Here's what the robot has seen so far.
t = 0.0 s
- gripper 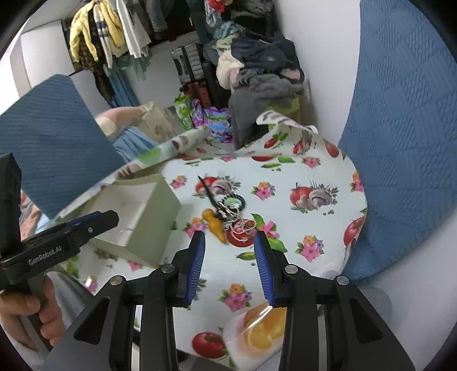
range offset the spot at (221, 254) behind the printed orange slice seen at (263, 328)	155mm
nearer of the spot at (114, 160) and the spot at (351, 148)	the spot at (351, 148)
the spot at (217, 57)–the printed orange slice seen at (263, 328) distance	1683mm
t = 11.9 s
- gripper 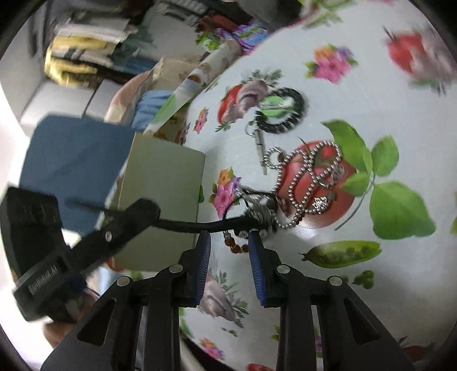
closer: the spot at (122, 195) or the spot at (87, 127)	the spot at (122, 195)
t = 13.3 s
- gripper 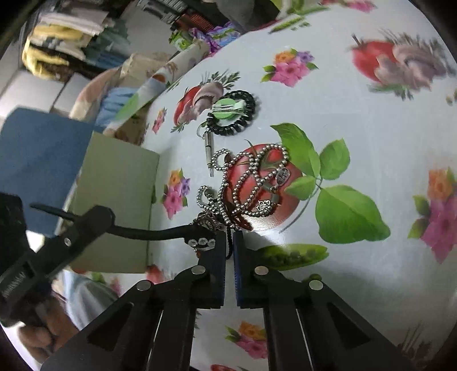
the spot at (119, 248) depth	186mm
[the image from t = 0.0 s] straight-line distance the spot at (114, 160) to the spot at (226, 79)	992mm
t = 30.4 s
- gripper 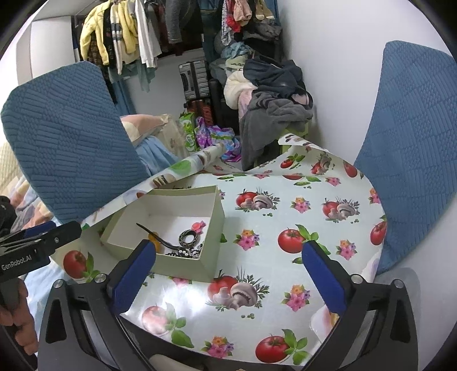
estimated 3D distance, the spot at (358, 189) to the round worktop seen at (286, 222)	259mm
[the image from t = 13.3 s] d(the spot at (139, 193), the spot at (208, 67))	208mm
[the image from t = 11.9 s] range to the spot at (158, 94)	531mm
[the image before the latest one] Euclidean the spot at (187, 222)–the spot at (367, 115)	179mm
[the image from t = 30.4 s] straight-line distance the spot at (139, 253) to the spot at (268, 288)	294mm
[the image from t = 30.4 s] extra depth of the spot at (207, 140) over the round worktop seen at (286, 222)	1073mm
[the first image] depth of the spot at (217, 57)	1198mm
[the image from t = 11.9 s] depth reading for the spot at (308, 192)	118mm
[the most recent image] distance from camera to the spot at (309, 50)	739mm
